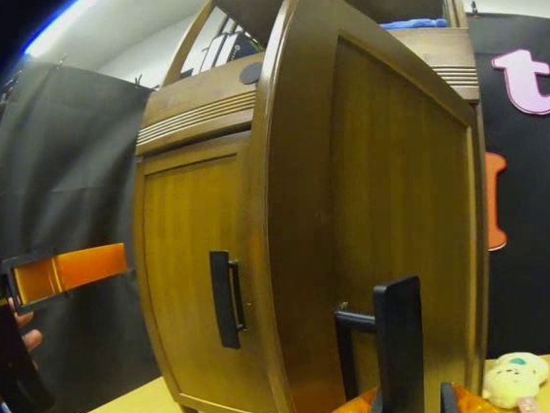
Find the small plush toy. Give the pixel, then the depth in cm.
[515, 379], 39.5 cm
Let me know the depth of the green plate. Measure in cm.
not in this picture
